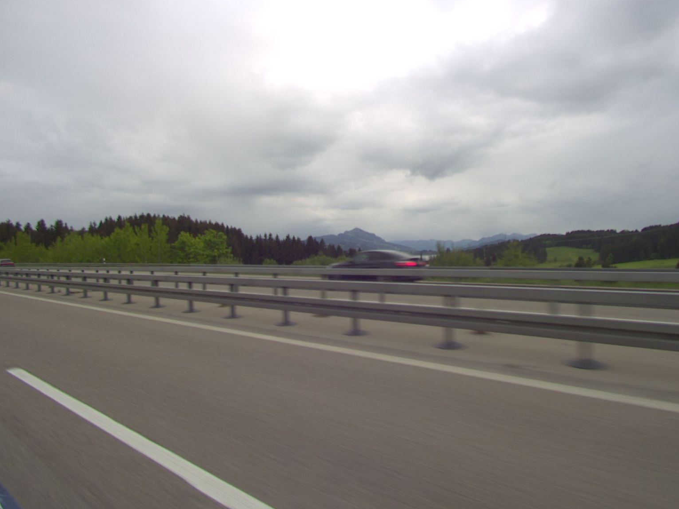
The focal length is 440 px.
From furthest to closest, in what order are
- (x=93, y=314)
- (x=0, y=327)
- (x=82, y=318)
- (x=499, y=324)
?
(x=93, y=314) → (x=82, y=318) → (x=0, y=327) → (x=499, y=324)

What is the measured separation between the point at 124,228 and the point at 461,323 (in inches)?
2551

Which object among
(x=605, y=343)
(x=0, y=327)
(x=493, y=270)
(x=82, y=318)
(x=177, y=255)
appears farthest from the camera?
(x=177, y=255)

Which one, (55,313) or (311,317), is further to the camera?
(55,313)

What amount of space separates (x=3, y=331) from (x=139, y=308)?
13.7 ft

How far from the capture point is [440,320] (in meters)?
6.98

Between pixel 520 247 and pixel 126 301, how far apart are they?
2287cm

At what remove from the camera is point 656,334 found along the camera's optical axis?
5.24m

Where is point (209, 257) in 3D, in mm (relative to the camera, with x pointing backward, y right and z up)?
(-53881, -15830, -351)

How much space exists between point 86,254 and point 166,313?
65.5 meters

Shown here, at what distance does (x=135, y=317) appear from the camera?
443 inches

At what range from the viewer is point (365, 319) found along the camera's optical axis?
31.9 ft

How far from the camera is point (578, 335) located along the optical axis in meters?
5.78

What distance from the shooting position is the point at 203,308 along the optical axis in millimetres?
12792

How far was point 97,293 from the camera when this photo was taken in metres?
19.0

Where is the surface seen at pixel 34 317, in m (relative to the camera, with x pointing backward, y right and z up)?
(-11.59, -8.03, -1.62)

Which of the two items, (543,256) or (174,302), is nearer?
(174,302)

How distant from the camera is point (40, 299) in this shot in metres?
17.4

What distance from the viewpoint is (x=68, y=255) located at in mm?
74536

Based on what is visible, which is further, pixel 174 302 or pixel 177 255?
pixel 177 255

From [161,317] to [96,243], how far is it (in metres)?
64.9

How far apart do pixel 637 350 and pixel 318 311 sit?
5.27 meters

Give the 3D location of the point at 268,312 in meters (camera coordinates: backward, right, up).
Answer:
(-11.35, -1.81, -1.46)
